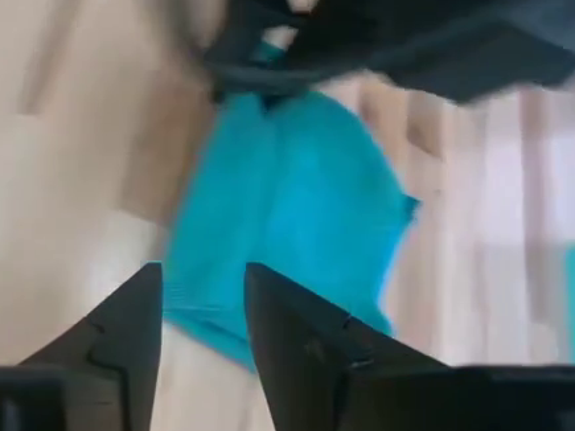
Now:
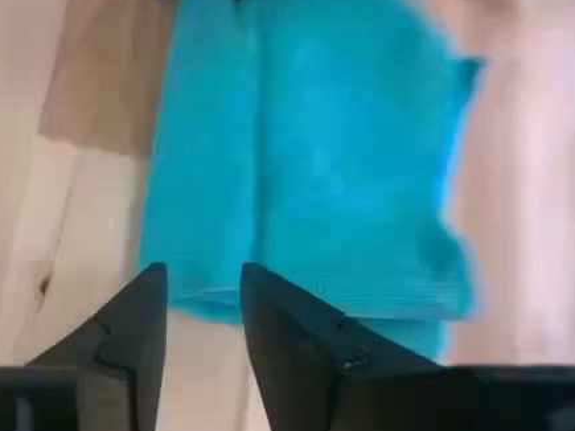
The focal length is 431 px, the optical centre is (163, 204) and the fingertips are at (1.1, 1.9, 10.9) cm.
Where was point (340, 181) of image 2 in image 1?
[310, 261]
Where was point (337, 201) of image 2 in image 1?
[307, 275]
